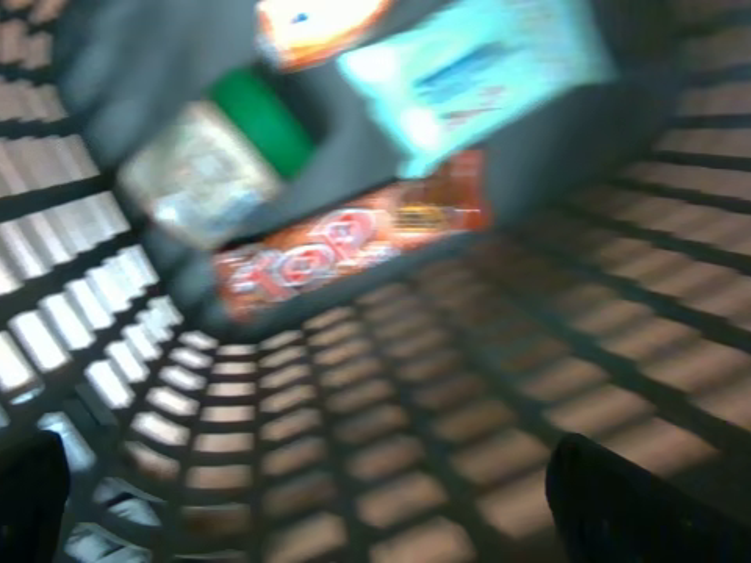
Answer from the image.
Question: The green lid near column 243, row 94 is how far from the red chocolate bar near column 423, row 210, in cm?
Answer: Approx. 13.1 cm

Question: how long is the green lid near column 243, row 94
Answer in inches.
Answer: Approx. 2.4 in

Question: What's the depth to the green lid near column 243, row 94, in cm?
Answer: Approx. 25.2 cm

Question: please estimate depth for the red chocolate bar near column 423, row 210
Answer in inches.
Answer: Approx. 12.4 in

